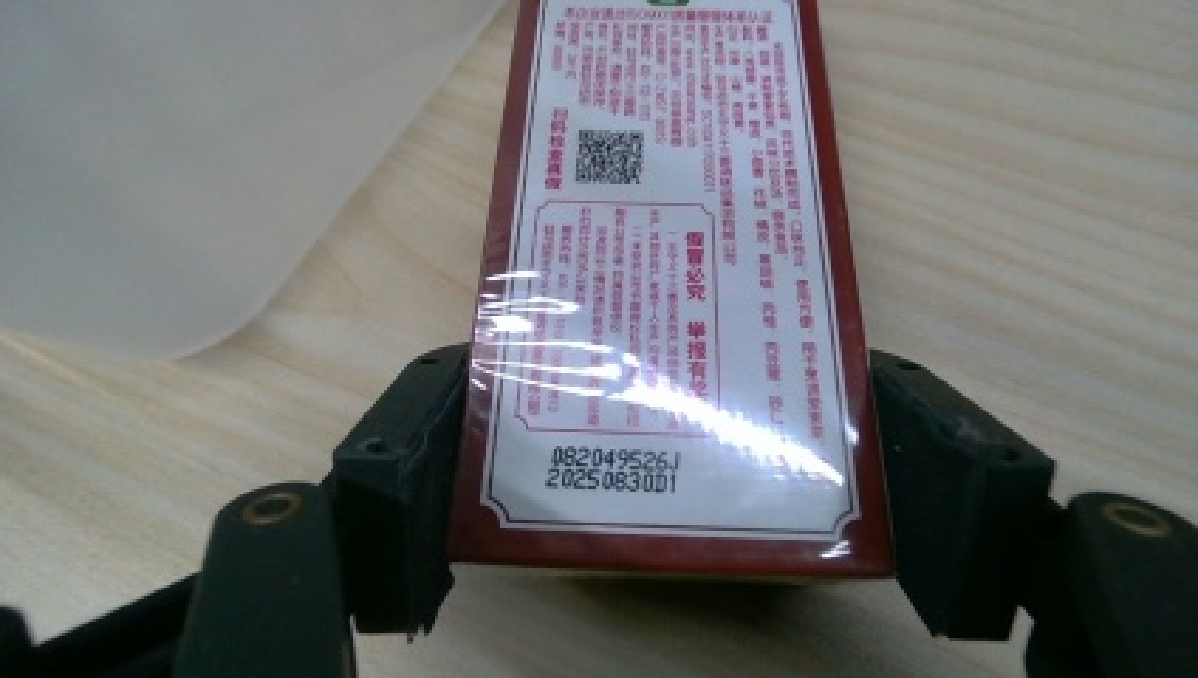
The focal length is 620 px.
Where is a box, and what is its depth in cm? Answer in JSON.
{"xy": [671, 433], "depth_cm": 7.7}
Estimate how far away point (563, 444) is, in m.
0.077
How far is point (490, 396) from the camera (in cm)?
8.0
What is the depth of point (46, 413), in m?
0.117
